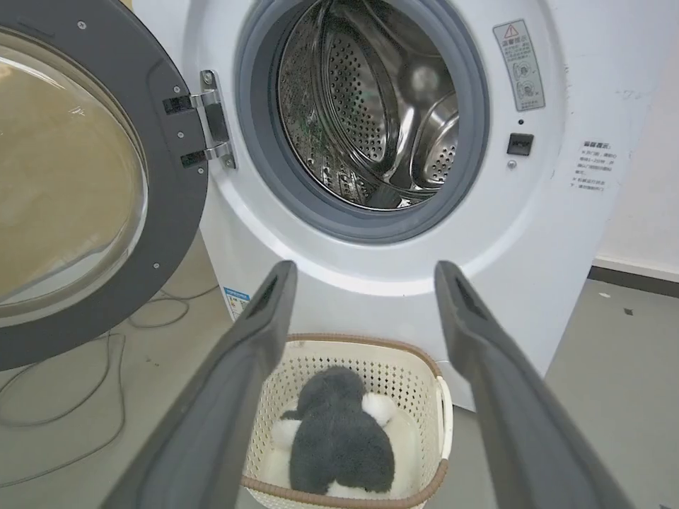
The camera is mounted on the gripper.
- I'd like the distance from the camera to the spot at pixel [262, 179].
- about 0.544 meters
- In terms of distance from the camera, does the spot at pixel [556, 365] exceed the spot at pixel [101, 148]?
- yes
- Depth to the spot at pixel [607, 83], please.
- about 0.272 meters
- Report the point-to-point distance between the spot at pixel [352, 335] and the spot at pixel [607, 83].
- about 0.468 meters
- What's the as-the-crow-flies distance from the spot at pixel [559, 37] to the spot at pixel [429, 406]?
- about 0.489 meters
